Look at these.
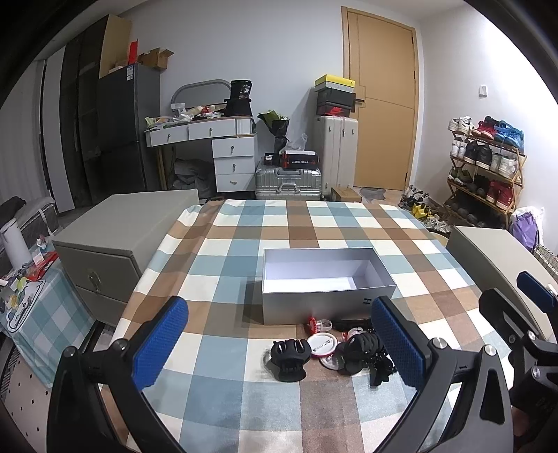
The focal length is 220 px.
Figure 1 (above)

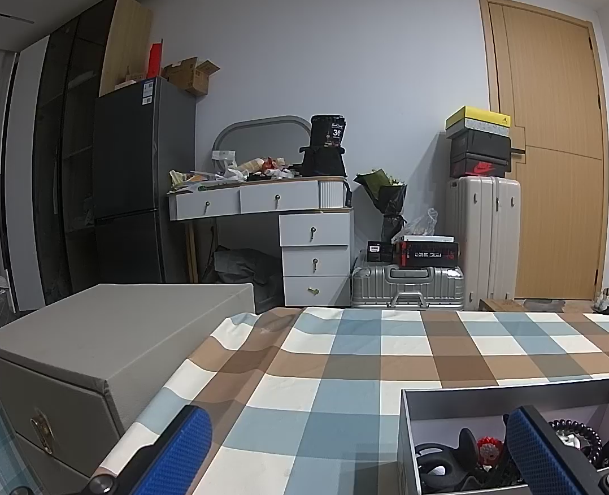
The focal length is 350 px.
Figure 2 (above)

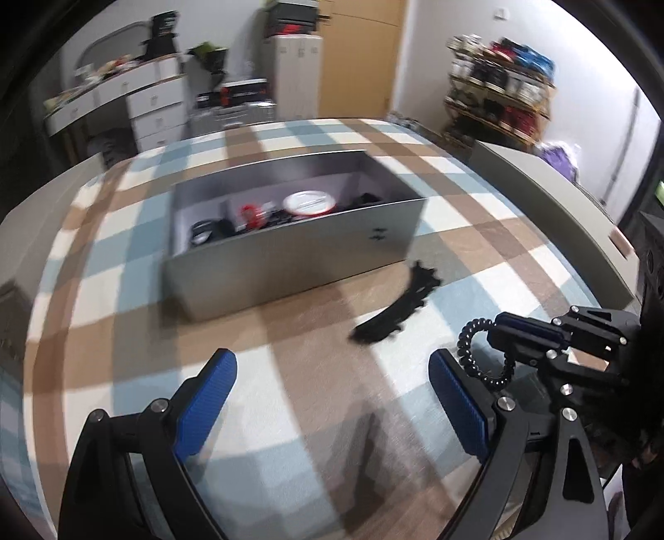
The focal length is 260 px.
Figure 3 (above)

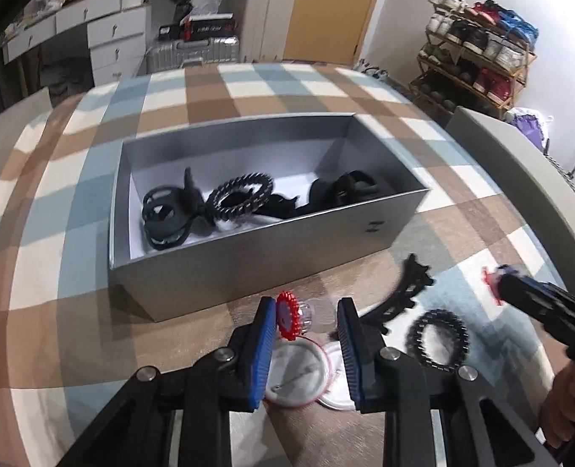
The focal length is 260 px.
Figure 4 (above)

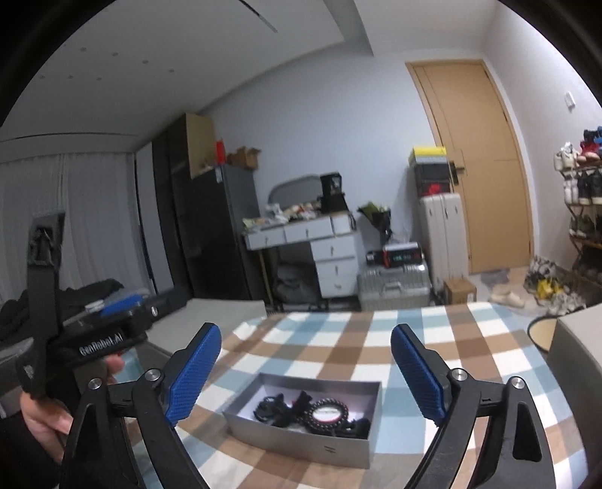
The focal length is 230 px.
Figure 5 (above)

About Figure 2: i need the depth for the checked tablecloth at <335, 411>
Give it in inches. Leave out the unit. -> 11.3
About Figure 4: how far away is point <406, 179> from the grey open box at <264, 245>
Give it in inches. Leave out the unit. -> 4.4
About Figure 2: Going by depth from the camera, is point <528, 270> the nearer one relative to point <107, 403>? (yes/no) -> no
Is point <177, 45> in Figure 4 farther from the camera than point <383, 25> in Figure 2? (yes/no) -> no
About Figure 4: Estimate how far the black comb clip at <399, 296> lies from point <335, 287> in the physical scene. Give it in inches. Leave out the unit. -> 1.7
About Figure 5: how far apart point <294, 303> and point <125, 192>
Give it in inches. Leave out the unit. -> 116.6
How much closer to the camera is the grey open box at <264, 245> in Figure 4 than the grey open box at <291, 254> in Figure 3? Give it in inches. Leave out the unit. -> 1.4
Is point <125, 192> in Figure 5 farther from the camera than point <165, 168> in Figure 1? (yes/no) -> yes
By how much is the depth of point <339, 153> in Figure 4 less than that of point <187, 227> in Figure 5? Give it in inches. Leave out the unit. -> 82.3
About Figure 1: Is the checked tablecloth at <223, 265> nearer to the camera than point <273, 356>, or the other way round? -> point <273, 356>
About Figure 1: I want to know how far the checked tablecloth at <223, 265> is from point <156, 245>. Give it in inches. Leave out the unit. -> 7.0
